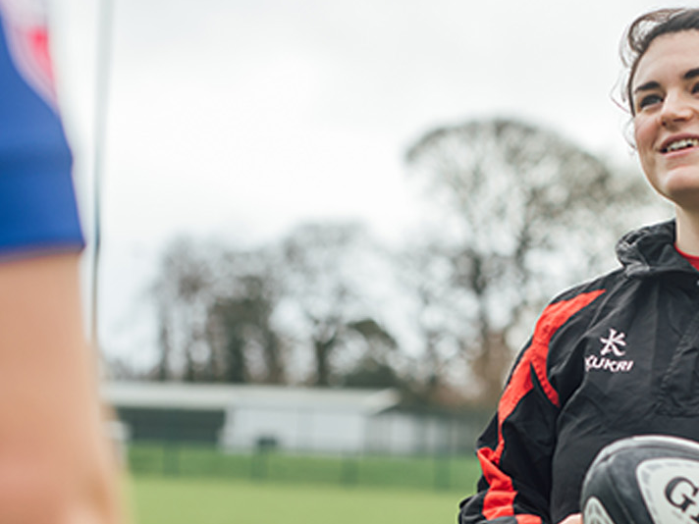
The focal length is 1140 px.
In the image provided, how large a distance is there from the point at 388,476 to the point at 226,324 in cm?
1535

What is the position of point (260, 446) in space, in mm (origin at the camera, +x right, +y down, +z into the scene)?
(-2773, 5787, 35793)

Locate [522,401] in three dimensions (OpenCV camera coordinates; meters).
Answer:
(0.45, 0.36, 2.95)

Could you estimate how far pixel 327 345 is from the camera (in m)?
39.0

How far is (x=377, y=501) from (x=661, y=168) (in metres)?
18.3

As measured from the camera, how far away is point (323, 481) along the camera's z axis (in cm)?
2595

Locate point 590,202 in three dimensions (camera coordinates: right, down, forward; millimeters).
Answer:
(6417, -1580, 30391)

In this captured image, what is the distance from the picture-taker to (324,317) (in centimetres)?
3783

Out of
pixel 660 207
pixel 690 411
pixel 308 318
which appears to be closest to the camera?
pixel 690 411

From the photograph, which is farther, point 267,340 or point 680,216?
point 267,340

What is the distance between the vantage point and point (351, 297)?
36.4 metres

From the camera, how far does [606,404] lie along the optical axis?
104 inches

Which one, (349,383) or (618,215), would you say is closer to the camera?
(618,215)

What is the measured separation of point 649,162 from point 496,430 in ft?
2.65

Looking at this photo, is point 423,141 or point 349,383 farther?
point 349,383

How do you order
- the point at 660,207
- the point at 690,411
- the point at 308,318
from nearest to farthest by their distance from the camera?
the point at 690,411
the point at 660,207
the point at 308,318

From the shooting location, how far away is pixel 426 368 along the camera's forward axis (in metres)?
34.4

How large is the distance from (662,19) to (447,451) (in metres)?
29.0

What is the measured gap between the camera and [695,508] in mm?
2285

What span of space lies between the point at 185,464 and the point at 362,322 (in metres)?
11.7

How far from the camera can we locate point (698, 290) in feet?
8.83

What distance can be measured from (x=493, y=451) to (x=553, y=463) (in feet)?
0.84

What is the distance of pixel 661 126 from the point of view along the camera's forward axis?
2.78 metres
